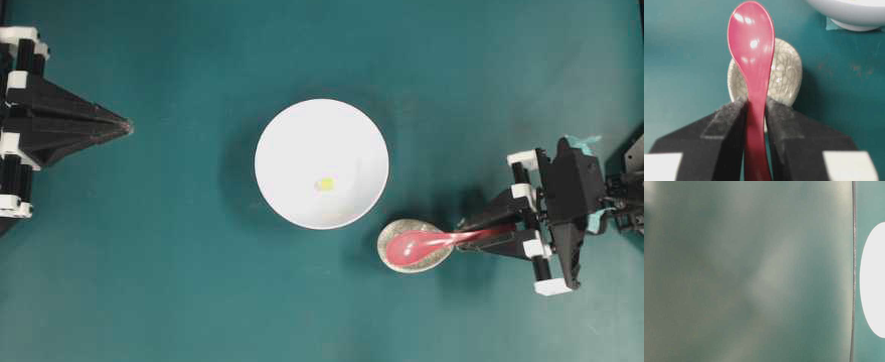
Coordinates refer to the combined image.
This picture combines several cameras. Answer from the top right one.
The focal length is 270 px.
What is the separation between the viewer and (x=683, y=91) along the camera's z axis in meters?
0.252

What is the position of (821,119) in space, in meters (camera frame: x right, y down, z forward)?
(0.047, 0.024, 0.222)

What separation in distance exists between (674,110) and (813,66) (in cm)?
13.4

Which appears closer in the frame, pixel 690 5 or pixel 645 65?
pixel 645 65

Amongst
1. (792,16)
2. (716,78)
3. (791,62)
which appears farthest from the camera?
(792,16)

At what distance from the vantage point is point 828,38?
10.58 inches

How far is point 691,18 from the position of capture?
306mm

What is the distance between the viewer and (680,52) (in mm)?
279

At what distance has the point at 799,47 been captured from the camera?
0.873 ft

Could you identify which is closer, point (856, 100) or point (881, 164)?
point (881, 164)

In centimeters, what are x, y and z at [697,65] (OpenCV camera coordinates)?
(-6.7, -2.5, 26.7)

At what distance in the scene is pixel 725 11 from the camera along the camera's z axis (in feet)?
1.003

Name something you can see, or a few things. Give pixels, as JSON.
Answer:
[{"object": "spoon", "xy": [752, 47]}]

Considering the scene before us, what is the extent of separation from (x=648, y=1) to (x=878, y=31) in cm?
27.0

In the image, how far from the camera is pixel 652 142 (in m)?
0.226

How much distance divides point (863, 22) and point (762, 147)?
0.137m

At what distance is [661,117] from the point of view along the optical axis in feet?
0.782

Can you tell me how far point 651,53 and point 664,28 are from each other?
37 millimetres
